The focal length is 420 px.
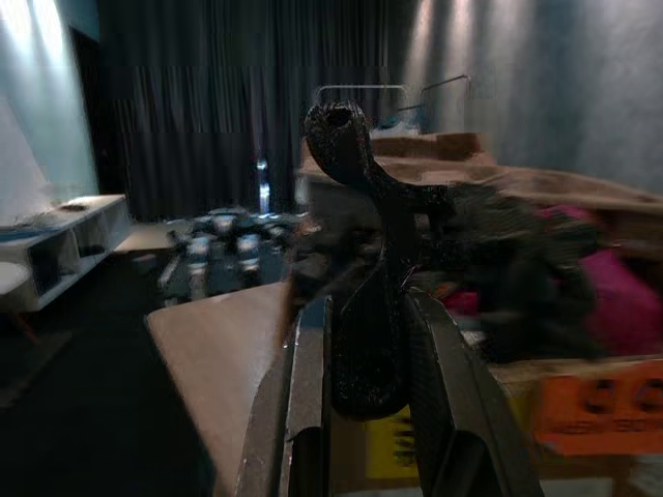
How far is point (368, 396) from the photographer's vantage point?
0.090 m

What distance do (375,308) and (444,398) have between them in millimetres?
26

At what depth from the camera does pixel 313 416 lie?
0.218 ft

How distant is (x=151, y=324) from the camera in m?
0.743

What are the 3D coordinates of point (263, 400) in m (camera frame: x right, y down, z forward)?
(-0.012, 0.027, 0.073)

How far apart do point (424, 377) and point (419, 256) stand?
0.091 ft

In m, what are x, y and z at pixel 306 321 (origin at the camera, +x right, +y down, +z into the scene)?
(-0.005, 0.016, 0.085)

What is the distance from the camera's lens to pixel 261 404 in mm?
73

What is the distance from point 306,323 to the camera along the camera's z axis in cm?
8.4

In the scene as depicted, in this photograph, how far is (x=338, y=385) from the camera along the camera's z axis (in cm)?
9.1

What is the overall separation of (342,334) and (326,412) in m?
0.026

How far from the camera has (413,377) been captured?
3.41 inches

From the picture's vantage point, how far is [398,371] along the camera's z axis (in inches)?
3.54

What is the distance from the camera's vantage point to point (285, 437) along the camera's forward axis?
65 mm

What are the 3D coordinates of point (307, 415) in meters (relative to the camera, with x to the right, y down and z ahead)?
(-0.004, 0.027, 0.067)
